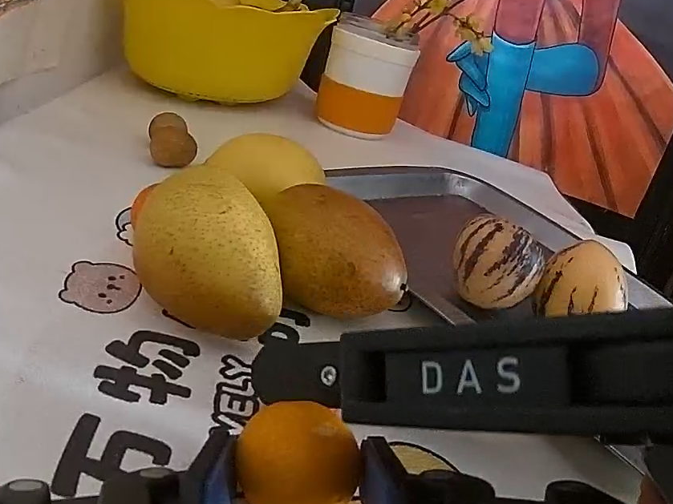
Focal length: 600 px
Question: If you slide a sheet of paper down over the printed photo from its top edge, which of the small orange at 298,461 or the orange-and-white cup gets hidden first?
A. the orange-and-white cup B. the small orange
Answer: A

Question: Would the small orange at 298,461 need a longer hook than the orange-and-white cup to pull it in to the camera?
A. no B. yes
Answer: A

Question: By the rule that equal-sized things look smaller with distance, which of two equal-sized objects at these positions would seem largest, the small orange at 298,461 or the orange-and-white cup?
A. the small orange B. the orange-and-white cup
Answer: A

